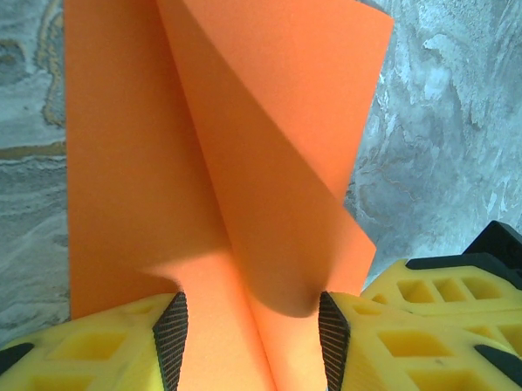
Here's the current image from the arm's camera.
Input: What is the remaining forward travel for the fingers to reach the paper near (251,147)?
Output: 1.3 centimeters.
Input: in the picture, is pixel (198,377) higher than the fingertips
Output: No.
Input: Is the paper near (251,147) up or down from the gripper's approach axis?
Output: Up.
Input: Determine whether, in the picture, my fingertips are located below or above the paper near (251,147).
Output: Below.
